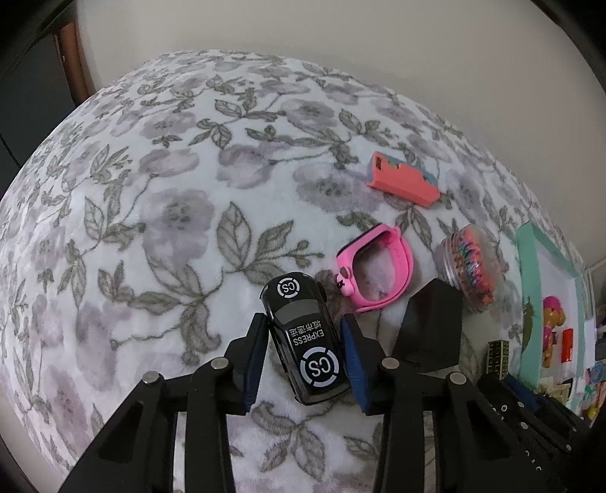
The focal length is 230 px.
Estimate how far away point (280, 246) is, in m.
0.161
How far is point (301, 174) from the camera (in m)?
0.191
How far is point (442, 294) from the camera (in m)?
0.124
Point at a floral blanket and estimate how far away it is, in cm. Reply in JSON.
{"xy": [209, 175], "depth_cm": 17.9}
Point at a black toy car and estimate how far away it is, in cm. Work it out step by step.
Pixel: (306, 339)
Opposite edges: (275, 345), (334, 328)
Size in pixels = √((334 − 275)² + (345 − 328)²) = 61 px
True size ≈ 3.0 cm
Depth = focal length × true size / size in pixels = 230 × 3.0 / 61 = 11.3 cm
